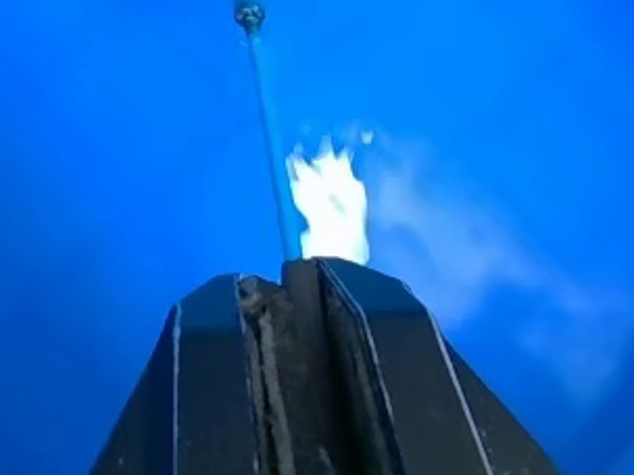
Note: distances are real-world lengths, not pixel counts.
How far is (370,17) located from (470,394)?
111 millimetres

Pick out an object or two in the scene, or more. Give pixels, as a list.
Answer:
- net [267,117]

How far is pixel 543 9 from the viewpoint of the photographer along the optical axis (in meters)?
0.172

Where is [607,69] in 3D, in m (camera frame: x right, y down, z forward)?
(0.058, -0.034, 0.172)

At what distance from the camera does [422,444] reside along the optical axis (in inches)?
2.45

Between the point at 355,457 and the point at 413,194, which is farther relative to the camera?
the point at 413,194

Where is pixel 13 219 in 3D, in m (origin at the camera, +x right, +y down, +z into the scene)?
(-0.057, -0.003, 0.147)

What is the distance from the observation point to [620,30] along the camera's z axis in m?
0.174

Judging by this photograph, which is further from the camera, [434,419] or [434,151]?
[434,151]

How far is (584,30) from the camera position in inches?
6.80

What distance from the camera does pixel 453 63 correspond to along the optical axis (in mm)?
166

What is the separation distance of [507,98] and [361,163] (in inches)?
1.32

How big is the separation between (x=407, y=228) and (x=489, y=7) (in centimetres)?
5.0

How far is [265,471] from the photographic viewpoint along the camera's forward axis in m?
0.061

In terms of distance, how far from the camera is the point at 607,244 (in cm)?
16.5

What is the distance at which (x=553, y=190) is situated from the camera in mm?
165
